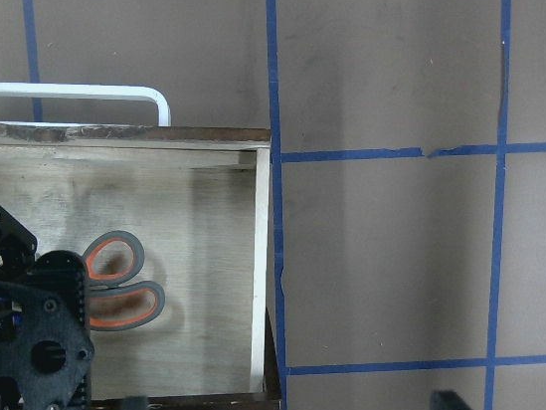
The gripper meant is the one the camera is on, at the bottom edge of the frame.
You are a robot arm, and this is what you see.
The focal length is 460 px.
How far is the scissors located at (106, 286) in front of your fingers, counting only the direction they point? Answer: 21.5 cm
